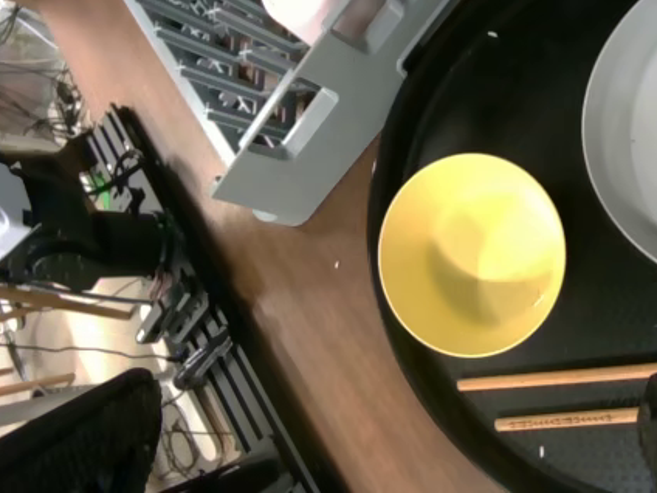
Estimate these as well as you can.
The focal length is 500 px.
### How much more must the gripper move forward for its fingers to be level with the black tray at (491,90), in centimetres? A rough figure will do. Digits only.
28

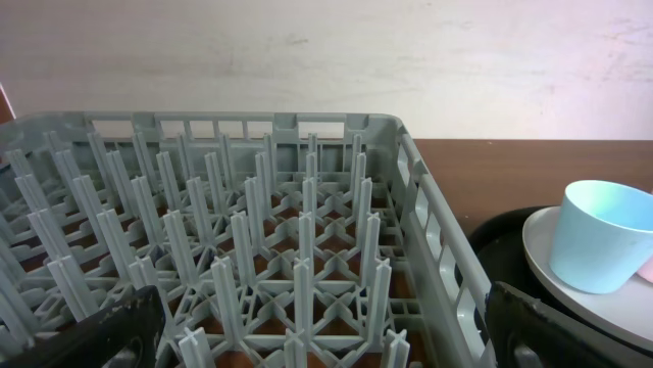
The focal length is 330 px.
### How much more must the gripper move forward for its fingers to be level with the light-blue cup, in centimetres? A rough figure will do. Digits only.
15

